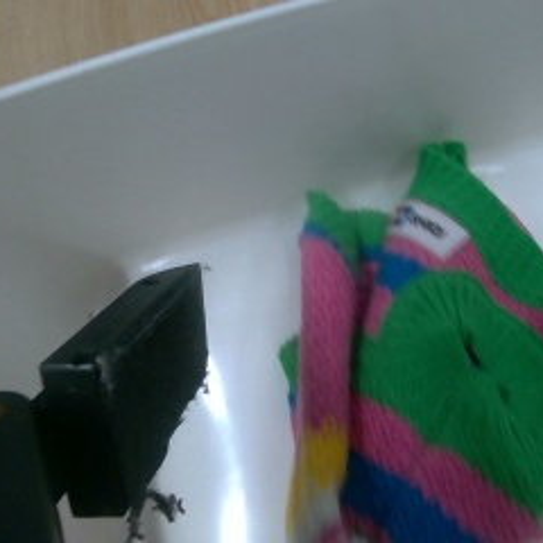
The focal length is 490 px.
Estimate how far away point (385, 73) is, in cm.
16.8
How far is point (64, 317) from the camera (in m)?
0.183
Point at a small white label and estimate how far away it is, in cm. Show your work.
Position in the image: (421, 222)
Endpoints: (397, 213), (460, 243)
Size in the image = √((460 - 397)² + (243 - 213)²) = 70 px
True size ≈ 2.5 cm
Distance from the camera = focal length · true size / size in the image = 490 · 2.5 / 70 = 17.5 cm
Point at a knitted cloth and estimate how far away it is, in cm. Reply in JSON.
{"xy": [460, 397], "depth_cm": 13.6}
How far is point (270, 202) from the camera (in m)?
0.210
